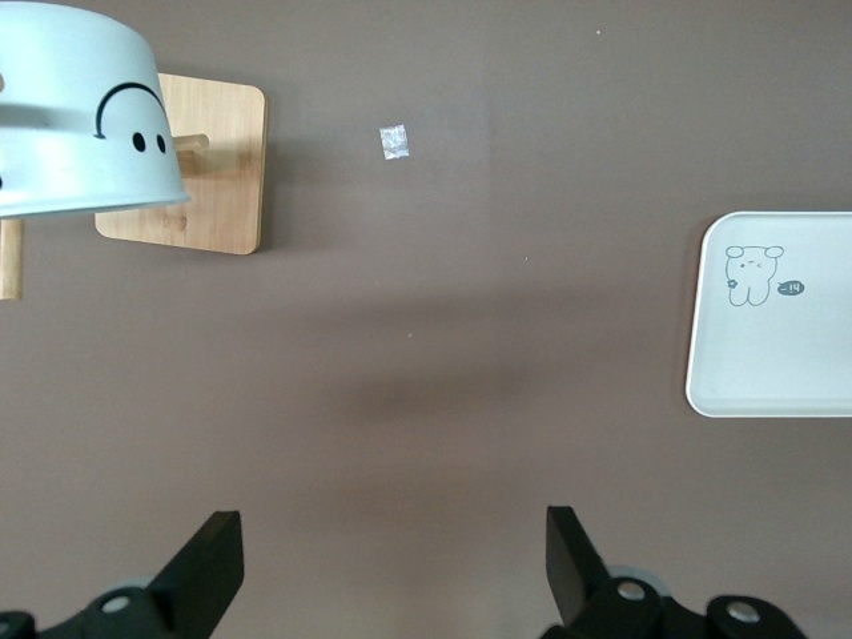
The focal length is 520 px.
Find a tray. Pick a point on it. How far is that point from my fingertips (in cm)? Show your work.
Where the fingertips would meet: pixel (398, 520), depth ≈ 16.4 cm
Tray: pixel (770, 352), depth ≈ 55.0 cm
Forward = object depth - fingertip depth = 55.0 - 16.4 = 38.6 cm
Right of the fingertips ≈ 37.6 cm
Down from the fingertips ≈ -3.3 cm
Total distance = sqrt(forward^2 + right^2 + down^2) = sqrt(38.6^2 + 37.6^2 + (-3.3)^2) = 54.0 cm
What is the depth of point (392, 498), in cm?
59.1
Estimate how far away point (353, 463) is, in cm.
58.1
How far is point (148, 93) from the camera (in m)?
0.258
